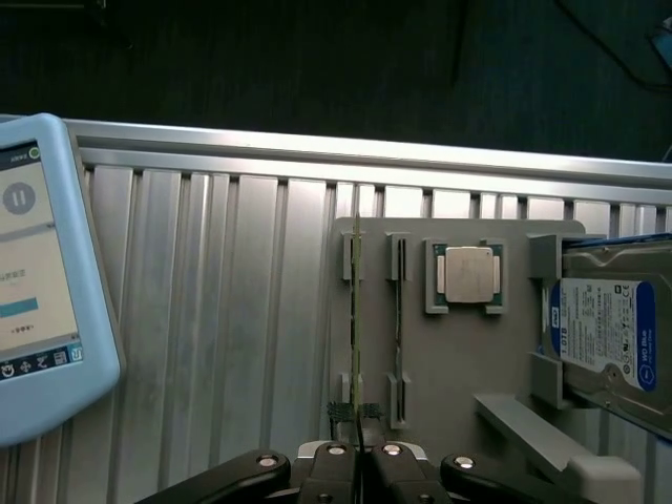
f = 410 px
Between point (591, 355) and point (669, 219), the one that lies farther from the camera is point (669, 219).
Point (99, 231) and point (377, 137) are 95.5 cm apart.
In the real scene, point (272, 117) and point (605, 126) are separated by 97.9 cm, point to point.
Point (605, 126) appears at a camera distance of 121.3 cm.
Straight-line distance, point (607, 35) to point (591, 355): 137.7 cm.
Point (377, 137) sits 117.7 cm from the camera.
The camera is separated from point (272, 117) by 116.6 cm.
